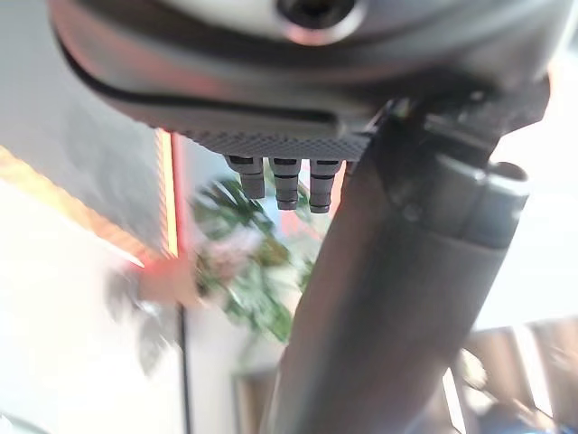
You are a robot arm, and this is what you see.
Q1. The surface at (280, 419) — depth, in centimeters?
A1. 9.0 centimeters

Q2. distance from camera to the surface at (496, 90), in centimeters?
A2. 5.0 centimeters

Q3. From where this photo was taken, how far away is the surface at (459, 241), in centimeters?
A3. 5.7 centimeters

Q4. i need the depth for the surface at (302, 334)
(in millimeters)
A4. 82 millimeters

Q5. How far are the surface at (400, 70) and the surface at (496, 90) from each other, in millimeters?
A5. 18 millimeters

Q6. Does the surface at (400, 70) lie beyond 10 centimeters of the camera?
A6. No

